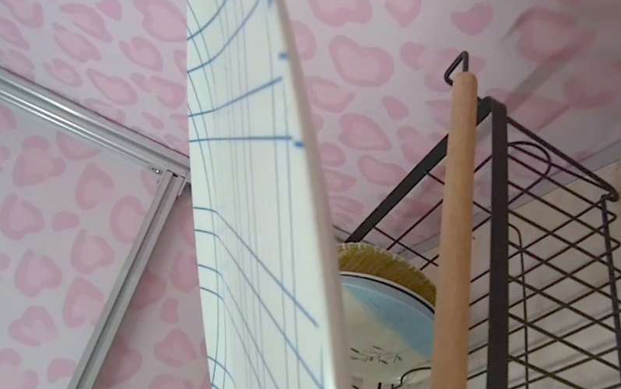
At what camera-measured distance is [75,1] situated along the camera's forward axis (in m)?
0.650

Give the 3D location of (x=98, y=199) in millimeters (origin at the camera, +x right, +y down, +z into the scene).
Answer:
(-328, 10, 850)

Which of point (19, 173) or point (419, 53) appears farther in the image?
point (19, 173)

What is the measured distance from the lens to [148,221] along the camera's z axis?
830mm

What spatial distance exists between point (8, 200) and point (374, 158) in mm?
544

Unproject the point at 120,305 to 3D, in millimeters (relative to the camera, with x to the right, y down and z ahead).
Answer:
(-273, 153, 780)

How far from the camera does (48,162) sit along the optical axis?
0.842 m

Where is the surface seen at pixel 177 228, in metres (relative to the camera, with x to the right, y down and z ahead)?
(-0.213, 0.054, 0.876)

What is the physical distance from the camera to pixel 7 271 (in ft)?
2.564

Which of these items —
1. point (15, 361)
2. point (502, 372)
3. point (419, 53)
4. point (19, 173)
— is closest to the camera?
point (502, 372)

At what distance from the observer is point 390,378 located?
675 mm

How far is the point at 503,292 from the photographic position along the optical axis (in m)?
0.321

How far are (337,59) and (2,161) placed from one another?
21.94 inches

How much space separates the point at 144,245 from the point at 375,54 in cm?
47.0

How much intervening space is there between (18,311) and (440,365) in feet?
2.312

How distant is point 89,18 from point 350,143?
349 millimetres

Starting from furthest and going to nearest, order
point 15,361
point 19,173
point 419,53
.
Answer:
point 19,173 > point 15,361 > point 419,53

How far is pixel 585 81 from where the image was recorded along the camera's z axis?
46.8 centimetres

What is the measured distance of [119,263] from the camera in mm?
831

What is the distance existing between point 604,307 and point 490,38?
24.0 cm

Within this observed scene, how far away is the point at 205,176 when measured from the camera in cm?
21.7
